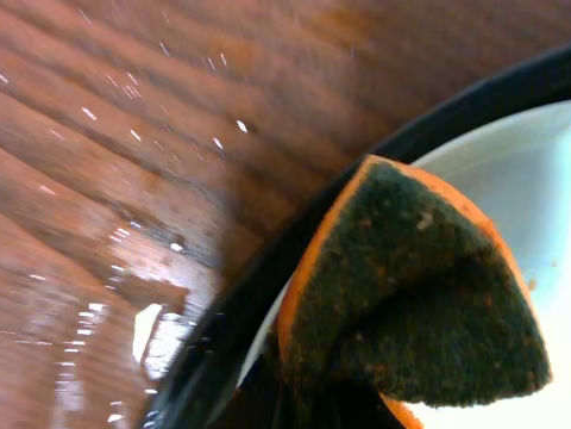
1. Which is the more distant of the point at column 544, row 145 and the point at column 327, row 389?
The point at column 544, row 145.
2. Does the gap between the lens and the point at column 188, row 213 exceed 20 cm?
No.
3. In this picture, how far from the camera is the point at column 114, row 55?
10.4 cm.
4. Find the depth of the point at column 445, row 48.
10.5 cm.
